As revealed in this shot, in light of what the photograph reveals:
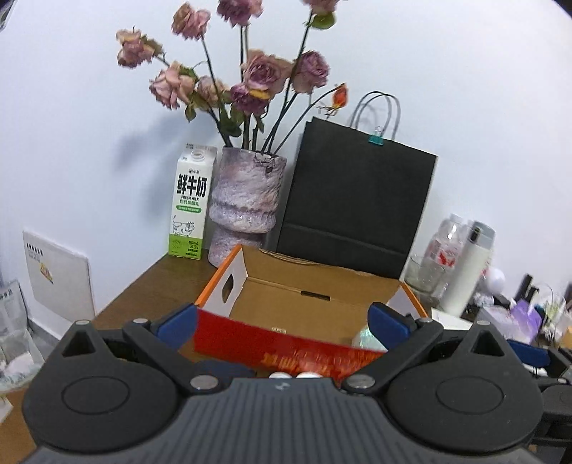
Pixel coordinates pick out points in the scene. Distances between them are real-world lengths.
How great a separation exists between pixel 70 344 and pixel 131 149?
65.7 centimetres

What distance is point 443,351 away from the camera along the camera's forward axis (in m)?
0.080

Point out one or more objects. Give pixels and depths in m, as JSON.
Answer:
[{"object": "wooden table", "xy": [150, 286], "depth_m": 0.409}]

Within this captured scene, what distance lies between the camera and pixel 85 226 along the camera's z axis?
65.1cm

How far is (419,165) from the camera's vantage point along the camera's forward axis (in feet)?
1.429

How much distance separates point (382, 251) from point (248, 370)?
0.342 meters

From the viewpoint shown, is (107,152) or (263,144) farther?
(107,152)

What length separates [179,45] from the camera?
488 mm

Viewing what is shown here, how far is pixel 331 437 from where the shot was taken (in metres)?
0.041

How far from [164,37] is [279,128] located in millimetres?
403

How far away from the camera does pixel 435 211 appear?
0.574 meters

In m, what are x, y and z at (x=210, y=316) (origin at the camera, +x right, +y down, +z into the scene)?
(-0.078, 0.083, 0.270)

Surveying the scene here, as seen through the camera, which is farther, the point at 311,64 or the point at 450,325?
the point at 450,325

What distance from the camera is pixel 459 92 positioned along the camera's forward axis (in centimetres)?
47.2

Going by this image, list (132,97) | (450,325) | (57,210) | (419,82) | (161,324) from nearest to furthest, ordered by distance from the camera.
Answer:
(161,324) → (450,325) → (419,82) → (132,97) → (57,210)

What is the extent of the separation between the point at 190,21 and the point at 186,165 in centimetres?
27.3

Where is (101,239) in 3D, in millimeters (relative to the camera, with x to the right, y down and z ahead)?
(-537, 3, 658)

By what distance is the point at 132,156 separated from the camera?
0.582 metres
